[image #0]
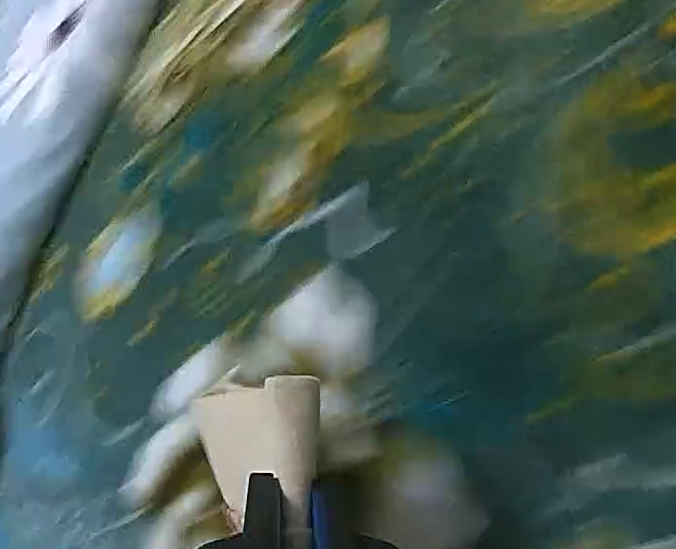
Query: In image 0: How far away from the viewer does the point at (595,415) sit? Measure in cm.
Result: Approx. 15.0 centimetres
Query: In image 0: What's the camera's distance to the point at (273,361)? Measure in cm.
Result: Approx. 23.3 centimetres
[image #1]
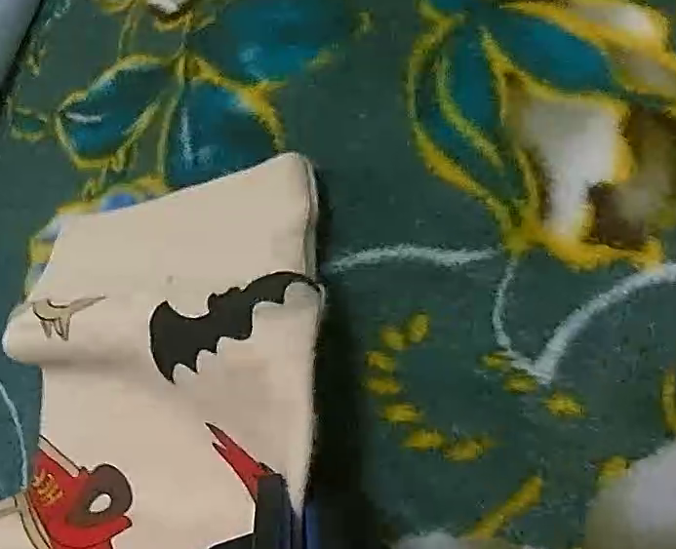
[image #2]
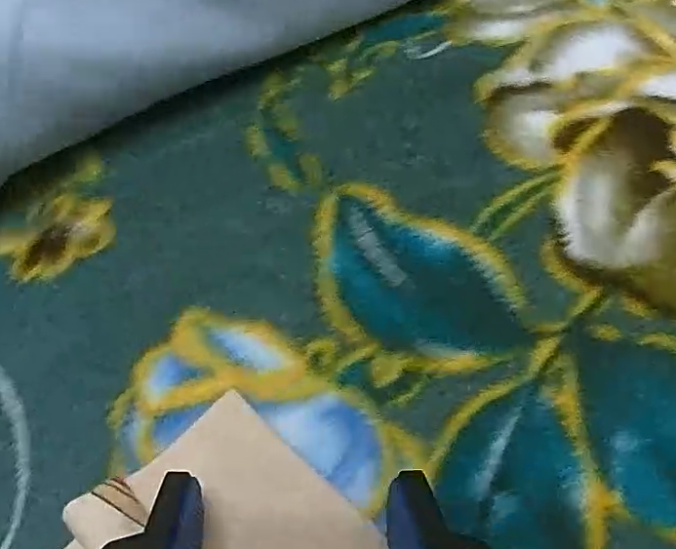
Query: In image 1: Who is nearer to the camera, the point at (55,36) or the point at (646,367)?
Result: The point at (646,367)
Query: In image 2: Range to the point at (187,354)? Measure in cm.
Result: Approx. 14.1 centimetres
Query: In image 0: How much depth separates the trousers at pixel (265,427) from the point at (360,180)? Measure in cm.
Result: Approx. 10.9 centimetres
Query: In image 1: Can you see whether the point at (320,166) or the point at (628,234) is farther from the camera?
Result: The point at (320,166)
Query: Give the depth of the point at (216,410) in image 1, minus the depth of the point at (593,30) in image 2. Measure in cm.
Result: -4.2 centimetres
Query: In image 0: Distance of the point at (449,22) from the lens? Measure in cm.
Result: Approx. 23.4 centimetres
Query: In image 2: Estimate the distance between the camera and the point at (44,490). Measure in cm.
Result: Approx. 12.9 centimetres
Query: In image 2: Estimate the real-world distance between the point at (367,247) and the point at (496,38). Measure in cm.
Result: Approx. 8.5 centimetres
